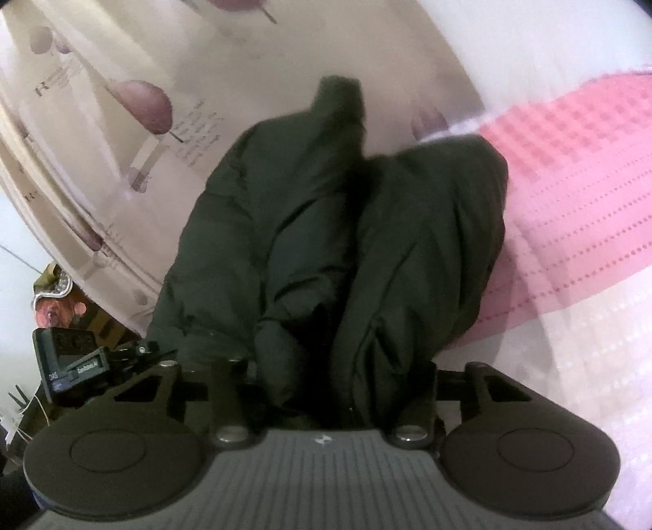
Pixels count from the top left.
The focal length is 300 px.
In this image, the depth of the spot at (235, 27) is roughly 303 mm.
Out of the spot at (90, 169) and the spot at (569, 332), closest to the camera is the spot at (569, 332).
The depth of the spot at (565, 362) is 113 mm.
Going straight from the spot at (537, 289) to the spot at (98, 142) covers 868 mm.
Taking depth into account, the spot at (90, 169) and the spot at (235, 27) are 572 mm apart.
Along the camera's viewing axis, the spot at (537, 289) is 154 mm out.
